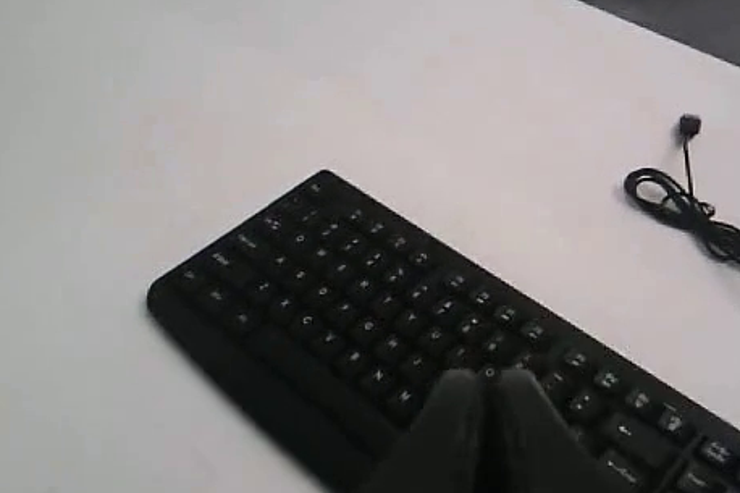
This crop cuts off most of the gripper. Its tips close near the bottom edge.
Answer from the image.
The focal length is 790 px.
jaw tip to the letter keys at (364,298) distance: 33.0 cm.
